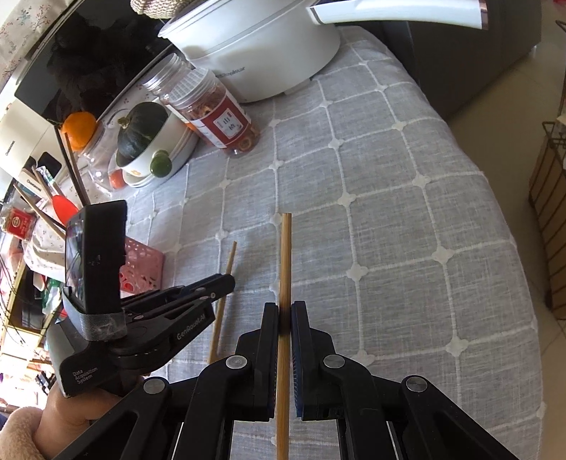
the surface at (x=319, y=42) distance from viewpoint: 0.29 m.
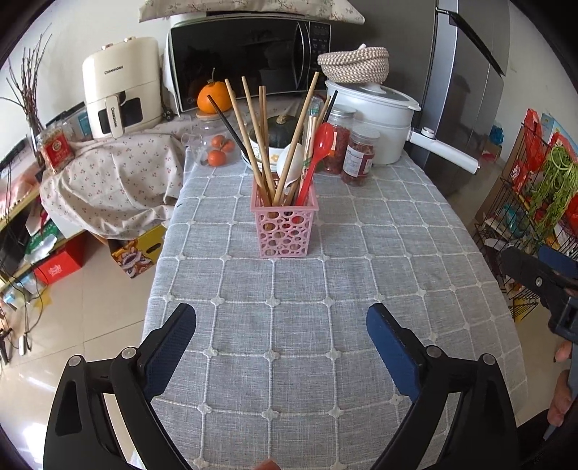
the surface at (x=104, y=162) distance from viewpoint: 0.42 m.
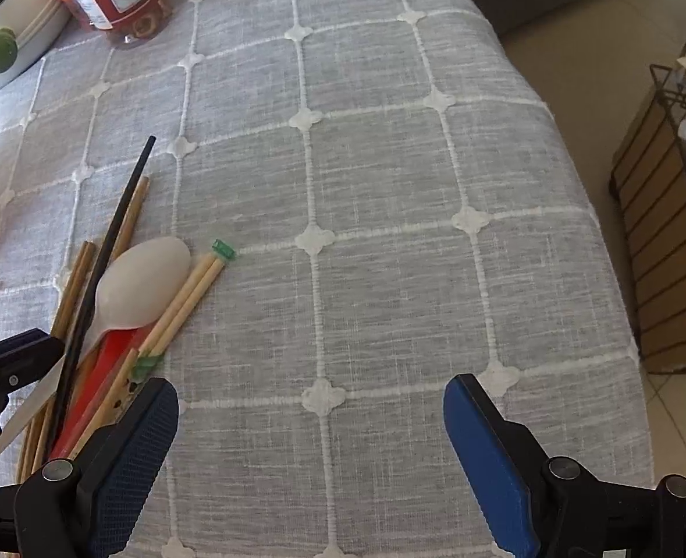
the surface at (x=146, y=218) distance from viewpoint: 0.21 m.
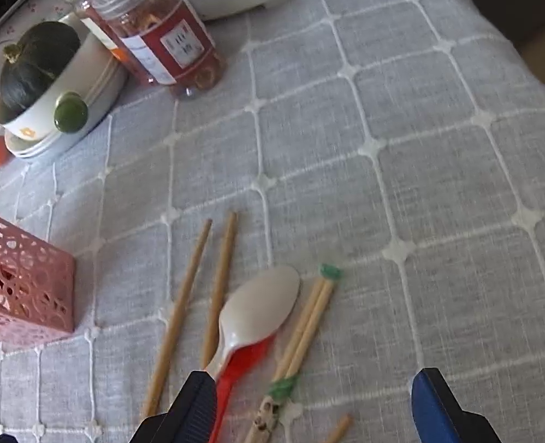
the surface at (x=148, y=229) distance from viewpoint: 0.28 m.
